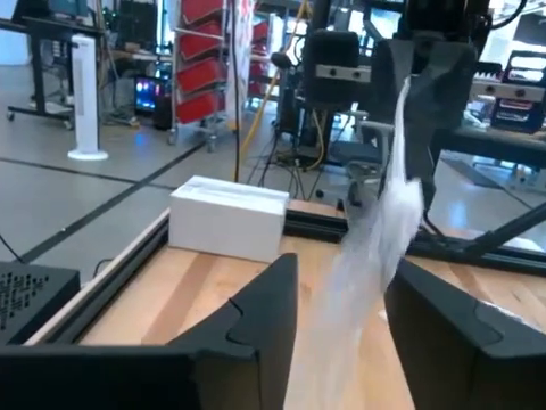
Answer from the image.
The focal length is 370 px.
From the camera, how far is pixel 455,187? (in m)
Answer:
3.786 metres
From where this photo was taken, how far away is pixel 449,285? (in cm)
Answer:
7.9 centimetres
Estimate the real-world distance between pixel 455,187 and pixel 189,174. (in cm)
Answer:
272.3 centimetres
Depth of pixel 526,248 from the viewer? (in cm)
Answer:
67.6 centimetres
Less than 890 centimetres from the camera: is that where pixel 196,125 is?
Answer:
yes
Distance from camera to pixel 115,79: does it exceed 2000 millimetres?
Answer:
yes
